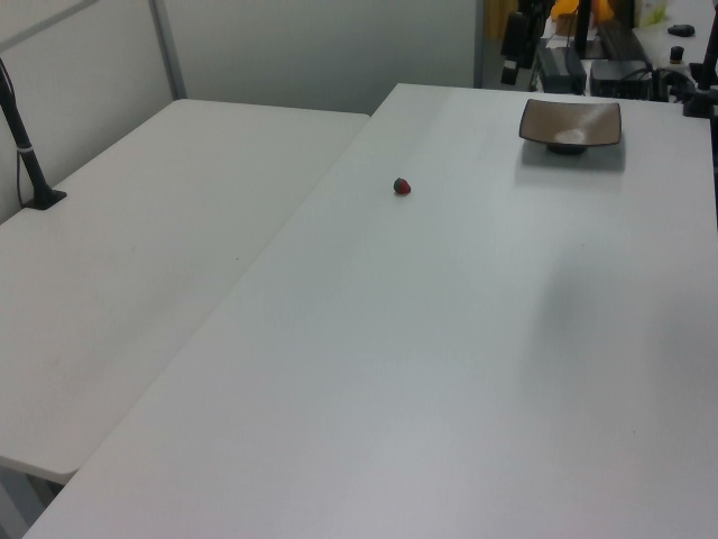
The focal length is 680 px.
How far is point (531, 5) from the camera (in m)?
0.958
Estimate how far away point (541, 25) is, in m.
1.015
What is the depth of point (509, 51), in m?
0.968
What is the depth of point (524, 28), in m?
0.948
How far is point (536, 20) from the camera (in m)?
0.981
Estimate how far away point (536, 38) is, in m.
1.049
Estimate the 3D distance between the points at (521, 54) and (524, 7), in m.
0.063
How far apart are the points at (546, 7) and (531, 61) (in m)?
0.081
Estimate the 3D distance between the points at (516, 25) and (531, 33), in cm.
4.2
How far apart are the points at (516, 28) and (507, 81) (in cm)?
8.1
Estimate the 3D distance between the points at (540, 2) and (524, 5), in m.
0.021
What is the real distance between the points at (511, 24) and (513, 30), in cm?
1.2
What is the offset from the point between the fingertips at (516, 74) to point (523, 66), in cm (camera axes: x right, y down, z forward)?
1.8, -2.2, 3.3
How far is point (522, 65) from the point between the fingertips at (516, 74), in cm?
4.4
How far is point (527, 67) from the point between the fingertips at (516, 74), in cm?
4.4
